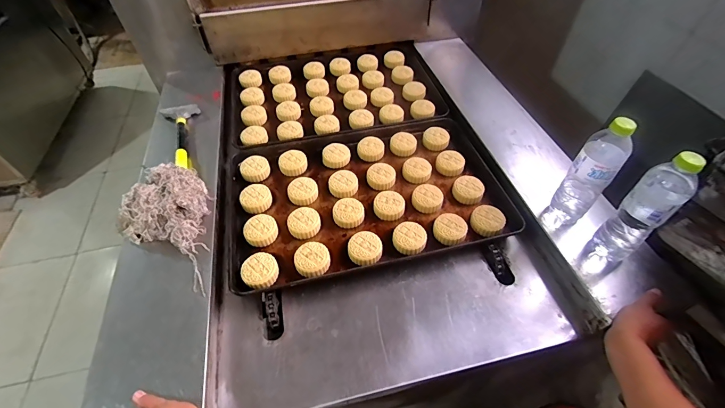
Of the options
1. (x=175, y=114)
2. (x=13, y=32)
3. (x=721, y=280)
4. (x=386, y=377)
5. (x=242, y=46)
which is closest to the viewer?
(x=386, y=377)

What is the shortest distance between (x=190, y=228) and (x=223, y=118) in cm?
39.4

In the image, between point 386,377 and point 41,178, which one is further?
point 41,178

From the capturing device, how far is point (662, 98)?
3.569 ft

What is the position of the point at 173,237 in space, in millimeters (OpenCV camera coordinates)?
(-361, 65, 648)

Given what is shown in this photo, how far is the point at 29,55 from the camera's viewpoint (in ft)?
6.576

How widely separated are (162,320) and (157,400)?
13.4 centimetres

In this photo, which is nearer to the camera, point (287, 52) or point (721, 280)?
point (721, 280)

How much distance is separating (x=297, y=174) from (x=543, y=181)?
0.568 meters

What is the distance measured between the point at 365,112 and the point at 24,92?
2232 millimetres

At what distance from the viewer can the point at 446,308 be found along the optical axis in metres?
0.638

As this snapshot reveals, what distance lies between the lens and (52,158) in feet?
7.061

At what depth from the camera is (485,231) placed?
0.702 meters

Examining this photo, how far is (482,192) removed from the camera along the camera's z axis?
30.22 inches

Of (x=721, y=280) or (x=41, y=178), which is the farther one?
(x=41, y=178)

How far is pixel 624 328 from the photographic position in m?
0.541

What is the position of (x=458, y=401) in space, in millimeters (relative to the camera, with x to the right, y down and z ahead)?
(344, 707, 1216)

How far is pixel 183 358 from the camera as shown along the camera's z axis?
53.8cm

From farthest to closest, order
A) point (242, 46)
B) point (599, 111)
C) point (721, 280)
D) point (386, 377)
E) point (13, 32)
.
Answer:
point (13, 32) → point (599, 111) → point (242, 46) → point (721, 280) → point (386, 377)

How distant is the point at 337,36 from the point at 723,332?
1205mm

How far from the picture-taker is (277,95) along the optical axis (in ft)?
3.274

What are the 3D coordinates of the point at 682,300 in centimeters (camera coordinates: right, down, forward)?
(62.5, 18.7, 66.2)

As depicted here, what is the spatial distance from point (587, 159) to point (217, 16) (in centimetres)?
100.0
